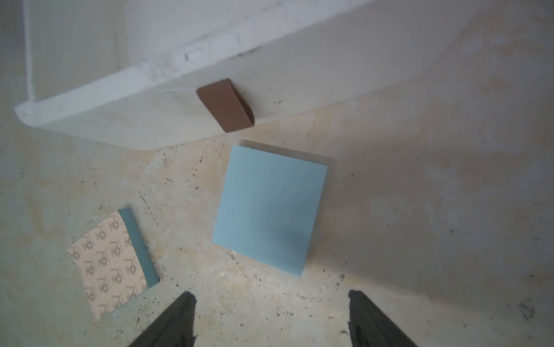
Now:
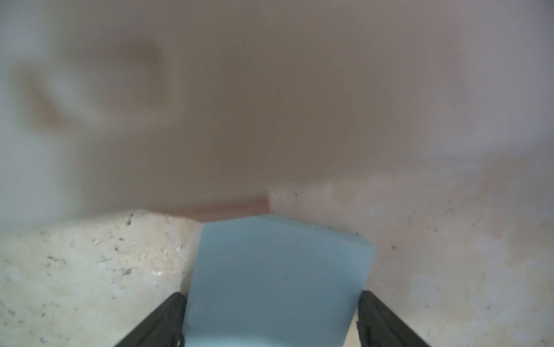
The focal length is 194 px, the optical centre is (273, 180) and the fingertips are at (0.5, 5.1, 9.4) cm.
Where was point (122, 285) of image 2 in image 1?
[194, 195]
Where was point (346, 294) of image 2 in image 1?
[310, 196]
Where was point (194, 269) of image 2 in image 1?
[225, 181]
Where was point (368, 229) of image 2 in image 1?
[331, 161]
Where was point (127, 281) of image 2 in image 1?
[196, 193]
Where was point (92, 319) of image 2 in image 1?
[179, 214]
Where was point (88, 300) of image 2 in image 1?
[178, 203]
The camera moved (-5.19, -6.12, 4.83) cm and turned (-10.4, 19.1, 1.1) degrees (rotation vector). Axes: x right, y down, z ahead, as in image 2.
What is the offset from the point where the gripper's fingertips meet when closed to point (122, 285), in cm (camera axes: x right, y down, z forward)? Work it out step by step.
Same point in image 1: (194, 195)
Lens distortion: small
With the camera's turn undone = (194, 195) rotated by (10.4, -19.1, -1.1) degrees = (102, 161)
Parallax in y = 161 - 285 = -124 px
Pixels from centre = 161 - 180 = -19 px
Depth = (focal length · move down - pixels from centre · move ahead) / parallax = (194 · (-6.12) - (-19) · 4.83) / (-124) = (-1187.28 - (-91.77)) / (-124) = -1095.51 / (-124) = 8.8 cm
Right of the camera ≈ -6.8 cm
Down from the camera ≈ 4.5 cm
From the fingertips = (right, down, depth) - fingertips = (-6.8, 4.5, 8.8) - (0.5, 5.1, 9.4) = (-7.3, -0.6, -0.6) cm
If I closed now, would that point be between the fingertips? no
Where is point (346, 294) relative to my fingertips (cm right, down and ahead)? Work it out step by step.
Same point in image 1: (310, 196)
Lens distortion: small
With the camera's turn undone = (310, 196) rotated by (10.4, -19.1, -1.1) degrees = (244, 160)
Parallax in y = 160 - 294 = -134 px
Pixels from centre = 160 - 180 = -20 px
Depth = (focal length · move down - pixels from centre · move ahead) / parallax = (194 · (-6.12) - (-20) · 4.83) / (-134) = (-1187.28 - (-96.6)) / (-134) = -1090.68 / (-134) = 8.1 cm
Right of the camera ≈ 3.1 cm
Down from the camera ≈ 4.4 cm
From the fingertips = (right, down, depth) - fingertips = (3.1, 4.4, 8.1) - (0.5, 5.1, 9.4) = (2.6, -0.7, -1.3) cm
If I closed now, would that point be between the fingertips? maybe
